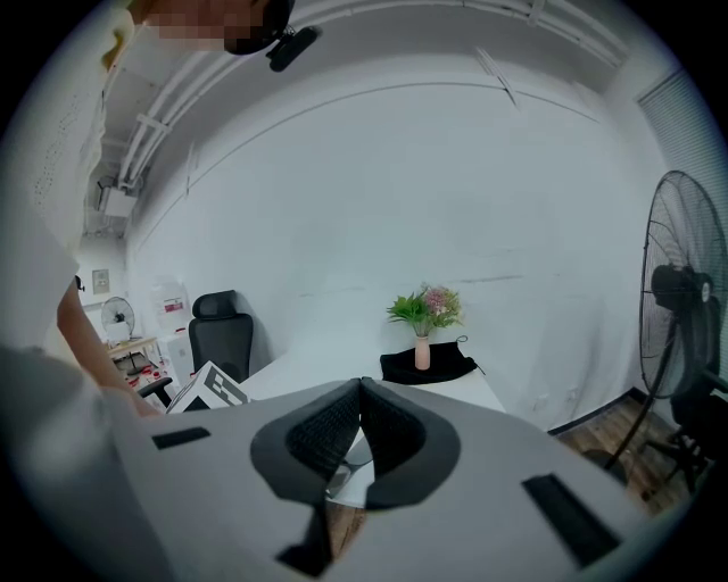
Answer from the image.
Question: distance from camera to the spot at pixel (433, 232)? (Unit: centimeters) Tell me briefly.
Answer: The distance between the lens and the spot at pixel (433, 232) is 64.1 cm.

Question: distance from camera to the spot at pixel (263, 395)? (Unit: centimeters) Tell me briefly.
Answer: The distance between the lens and the spot at pixel (263, 395) is 50.3 cm.

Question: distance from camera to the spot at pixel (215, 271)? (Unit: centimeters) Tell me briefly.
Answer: The distance between the lens and the spot at pixel (215, 271) is 93.5 cm.

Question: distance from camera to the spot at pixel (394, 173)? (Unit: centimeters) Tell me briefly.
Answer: The distance between the lens and the spot at pixel (394, 173) is 64.1 cm.

